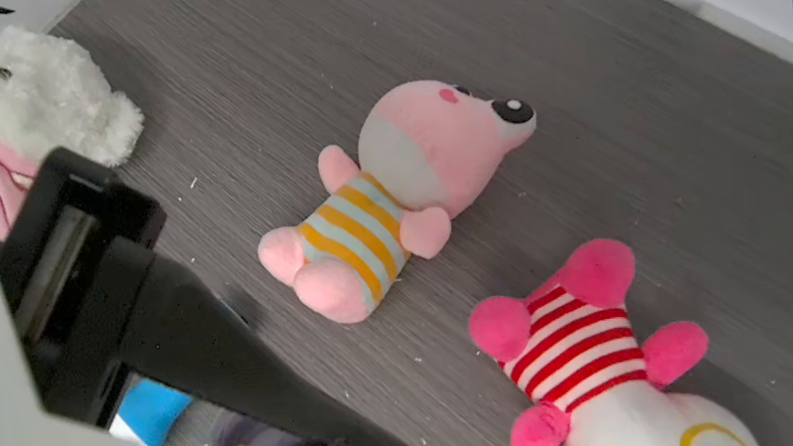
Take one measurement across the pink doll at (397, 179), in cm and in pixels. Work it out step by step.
Physical size ≈ 17.7 cm
Edge pixels: (302, 301), (467, 92)
Size in the image = √((467 - 302)² + (301 - 92)²) = 266 px
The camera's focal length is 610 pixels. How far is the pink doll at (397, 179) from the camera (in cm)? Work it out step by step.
Distance = focal length · physical size / size in the image = 610 · 17.7 / 266 = 40.6 cm
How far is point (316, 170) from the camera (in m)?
0.518
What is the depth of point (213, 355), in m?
0.124
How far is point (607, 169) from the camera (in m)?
0.477
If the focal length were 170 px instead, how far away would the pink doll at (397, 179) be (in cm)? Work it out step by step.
Distance = focal length · physical size / size in the image = 170 · 17.7 / 266 = 11.3 cm
